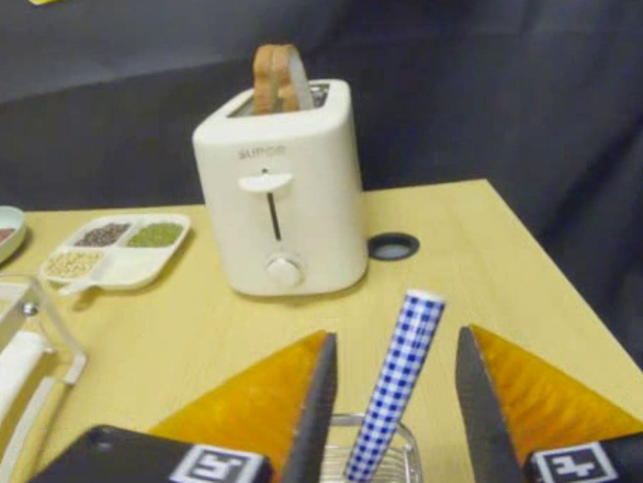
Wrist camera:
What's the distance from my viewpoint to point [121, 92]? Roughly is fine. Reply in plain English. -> 59 cm, roughly.
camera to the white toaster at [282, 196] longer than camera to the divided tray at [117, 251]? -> No.
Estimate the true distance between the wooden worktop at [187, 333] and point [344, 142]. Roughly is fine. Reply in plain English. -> Estimated: 21 cm.
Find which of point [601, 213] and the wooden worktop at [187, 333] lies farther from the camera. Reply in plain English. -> Point [601, 213] is deeper.
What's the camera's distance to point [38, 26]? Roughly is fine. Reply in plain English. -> About 54 cm from the camera.
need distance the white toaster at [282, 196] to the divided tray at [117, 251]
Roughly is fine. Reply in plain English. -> Looks like 25 cm.
